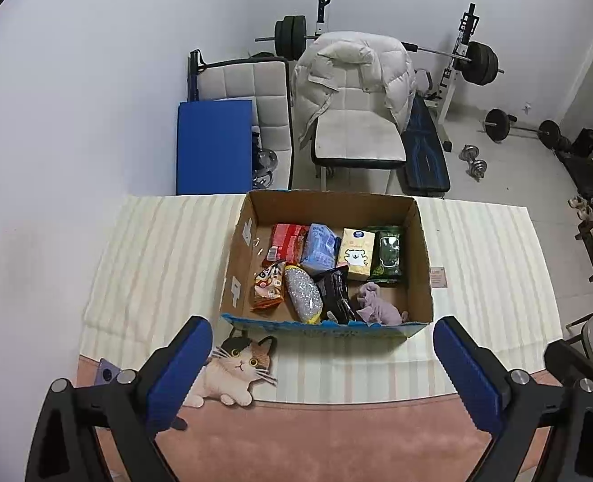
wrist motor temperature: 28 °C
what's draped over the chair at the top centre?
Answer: a white puffy jacket
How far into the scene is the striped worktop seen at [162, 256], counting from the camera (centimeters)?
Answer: About 60.2 cm
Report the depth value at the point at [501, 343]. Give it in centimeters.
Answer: About 44.5 cm
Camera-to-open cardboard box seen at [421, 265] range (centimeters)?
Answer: About 45.7 cm
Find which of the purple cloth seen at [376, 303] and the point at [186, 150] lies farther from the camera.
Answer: The point at [186, 150]
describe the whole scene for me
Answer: An open cardboard box holding colourful snack-type packets and a purple plush or cloth item sits on a table with a striped cover. Two dark gripper arms with blue pads reach in from the bottom corners. Behind the table there are chairs and weightlifting gear, including a barbell and dumbbells.
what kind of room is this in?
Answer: It's an indoor room with white walls and home gym equipment at the back.
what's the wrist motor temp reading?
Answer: 28 °C
